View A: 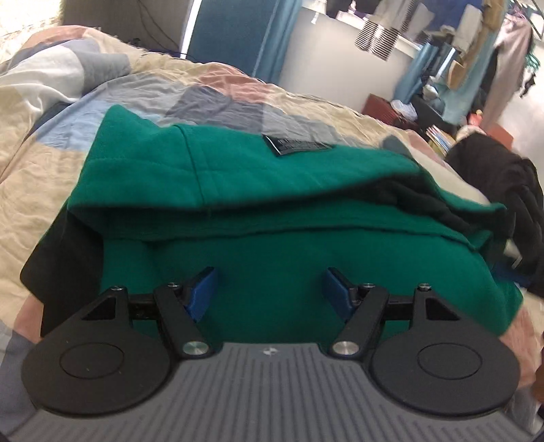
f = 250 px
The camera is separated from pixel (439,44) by 103.1 cm.
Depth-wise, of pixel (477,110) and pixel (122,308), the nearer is pixel (122,308).
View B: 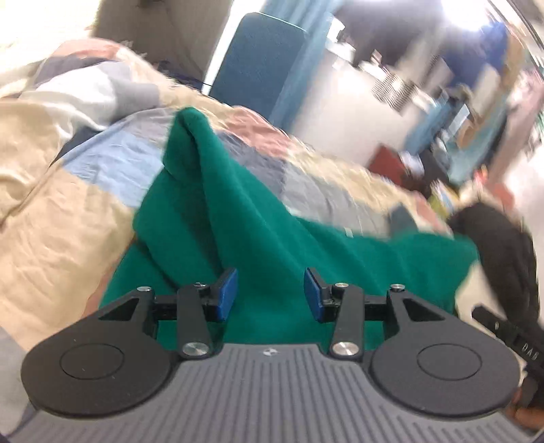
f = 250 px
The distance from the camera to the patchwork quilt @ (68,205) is 26.9 cm.
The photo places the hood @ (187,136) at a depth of 27.9 cm.
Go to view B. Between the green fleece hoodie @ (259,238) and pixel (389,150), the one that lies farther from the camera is pixel (389,150).
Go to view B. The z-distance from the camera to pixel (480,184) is 143.1 cm.
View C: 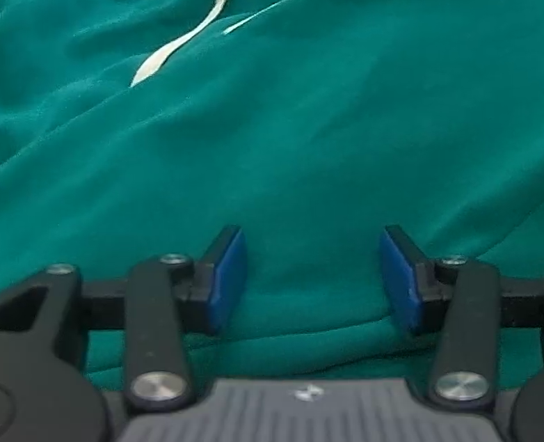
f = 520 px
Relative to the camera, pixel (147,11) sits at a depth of 35.7 cm.
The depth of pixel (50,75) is 32.2 cm.
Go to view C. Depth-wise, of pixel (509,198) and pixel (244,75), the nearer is pixel (509,198).
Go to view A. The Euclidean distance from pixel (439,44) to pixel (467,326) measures 172.4 cm.
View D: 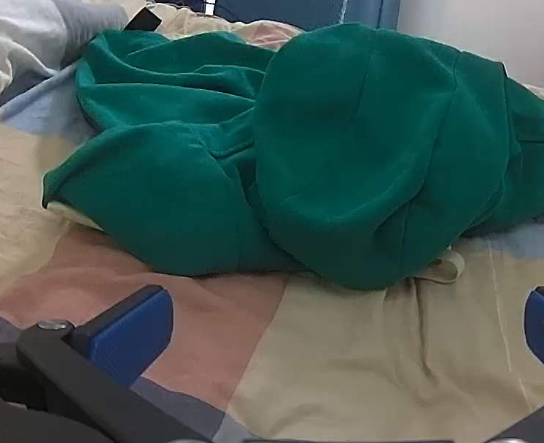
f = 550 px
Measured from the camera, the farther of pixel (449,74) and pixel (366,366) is pixel (449,74).
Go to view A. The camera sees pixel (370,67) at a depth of 186.4 cm.
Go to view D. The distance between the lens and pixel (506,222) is 46.9 cm.
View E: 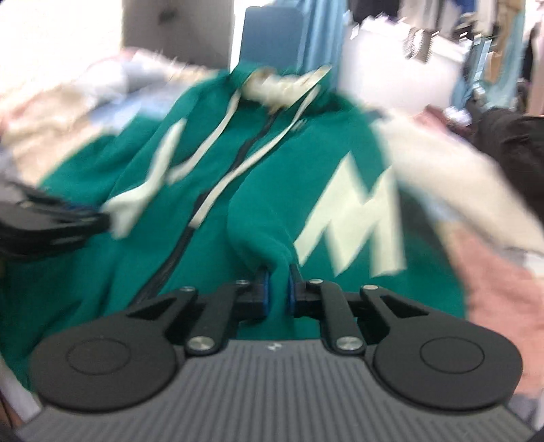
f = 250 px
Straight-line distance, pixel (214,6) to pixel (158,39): 40.0 cm.
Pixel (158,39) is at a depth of 115.0 cm.
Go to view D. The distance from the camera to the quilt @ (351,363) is 34.8 cm.
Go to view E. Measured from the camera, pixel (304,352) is 5.4 cm away.
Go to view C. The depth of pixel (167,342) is 7.4 cm.
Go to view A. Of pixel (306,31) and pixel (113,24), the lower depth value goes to pixel (113,24).
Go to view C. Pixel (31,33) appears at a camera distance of 32.9 cm.
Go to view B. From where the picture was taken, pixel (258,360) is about 5.6 cm away.
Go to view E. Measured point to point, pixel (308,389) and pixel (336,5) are 219.5 cm apart.
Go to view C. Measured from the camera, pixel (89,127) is 23.3 cm away.
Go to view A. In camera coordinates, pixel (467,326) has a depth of 5.7 cm.
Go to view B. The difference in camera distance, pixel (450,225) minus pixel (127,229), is 49.1 cm.
